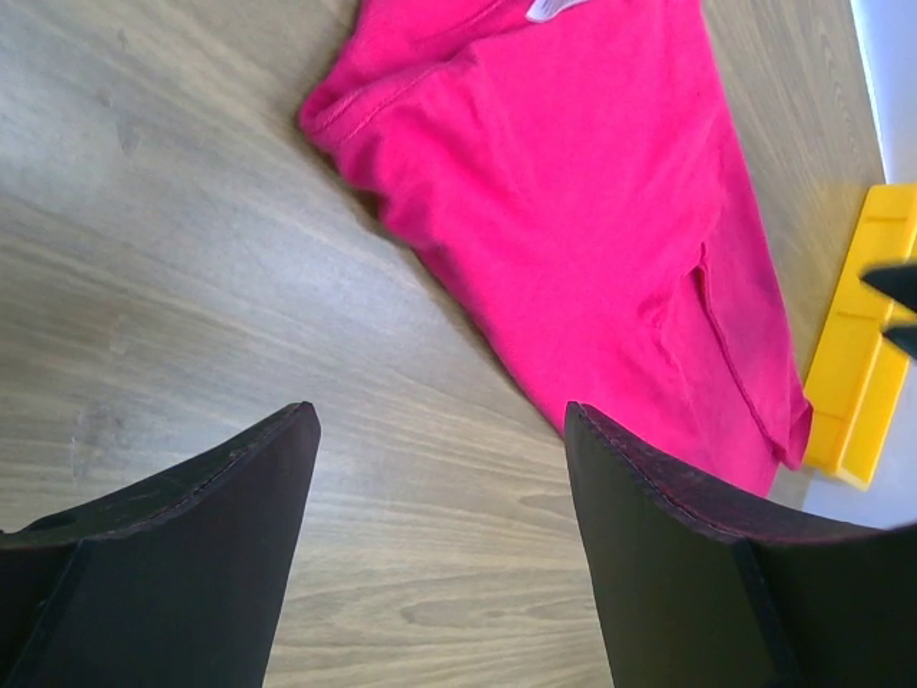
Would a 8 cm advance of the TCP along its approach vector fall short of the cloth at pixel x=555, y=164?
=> yep
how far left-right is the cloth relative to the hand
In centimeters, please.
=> 5.2 cm to the right
